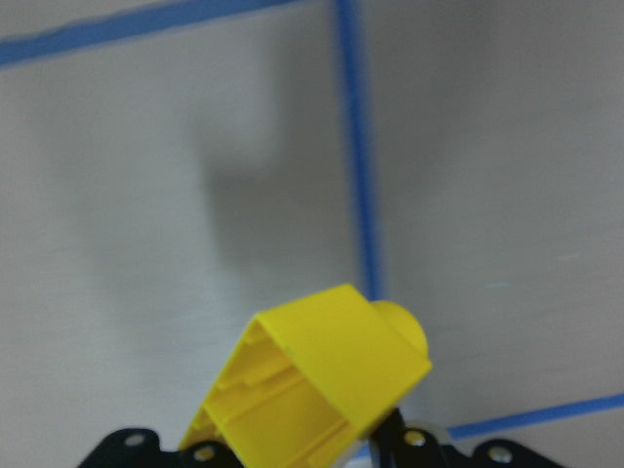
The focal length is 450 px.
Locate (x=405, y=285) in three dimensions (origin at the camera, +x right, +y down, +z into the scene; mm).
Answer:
(49, 29, 250)

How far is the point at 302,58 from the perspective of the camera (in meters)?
0.212

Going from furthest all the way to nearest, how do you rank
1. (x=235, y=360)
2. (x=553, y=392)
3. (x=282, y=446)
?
1. (x=553, y=392)
2. (x=235, y=360)
3. (x=282, y=446)

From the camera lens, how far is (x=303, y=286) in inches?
9.73

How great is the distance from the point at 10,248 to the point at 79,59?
0.341 feet

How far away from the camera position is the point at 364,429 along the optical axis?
119 mm

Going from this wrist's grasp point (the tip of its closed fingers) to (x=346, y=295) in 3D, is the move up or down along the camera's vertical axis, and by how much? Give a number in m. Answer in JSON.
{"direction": "up", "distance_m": 0.038}

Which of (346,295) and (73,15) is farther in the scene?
(73,15)

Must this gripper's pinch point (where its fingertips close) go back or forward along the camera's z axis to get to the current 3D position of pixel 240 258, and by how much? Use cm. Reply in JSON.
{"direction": "forward", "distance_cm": 8.0}

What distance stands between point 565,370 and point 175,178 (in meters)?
0.255

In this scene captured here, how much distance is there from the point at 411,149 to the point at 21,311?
0.224m

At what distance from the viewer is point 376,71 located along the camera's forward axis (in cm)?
21.5

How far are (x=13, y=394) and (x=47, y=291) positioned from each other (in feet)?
0.241

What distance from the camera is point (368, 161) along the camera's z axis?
0.748 feet

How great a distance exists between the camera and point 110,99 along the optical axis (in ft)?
0.695

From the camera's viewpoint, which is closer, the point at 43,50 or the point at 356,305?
the point at 356,305

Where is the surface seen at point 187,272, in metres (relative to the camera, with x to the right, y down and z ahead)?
(-0.069, 0.021, 0.240)

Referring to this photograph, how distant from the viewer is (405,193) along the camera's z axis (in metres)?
0.234

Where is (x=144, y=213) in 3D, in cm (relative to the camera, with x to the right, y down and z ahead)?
(-8.7, -1.0, 22.9)

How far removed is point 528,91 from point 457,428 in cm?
20.3

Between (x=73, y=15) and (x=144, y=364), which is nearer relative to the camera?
(x=73, y=15)

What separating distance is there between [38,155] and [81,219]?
0.036m

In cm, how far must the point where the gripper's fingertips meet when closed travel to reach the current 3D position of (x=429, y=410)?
14.2

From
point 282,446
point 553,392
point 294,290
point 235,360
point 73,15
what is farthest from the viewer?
point 553,392

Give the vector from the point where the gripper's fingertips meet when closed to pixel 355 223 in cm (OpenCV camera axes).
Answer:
(0.9, -6.3, 7.7)

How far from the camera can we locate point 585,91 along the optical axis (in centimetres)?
22.4

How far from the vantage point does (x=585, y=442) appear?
0.967 ft
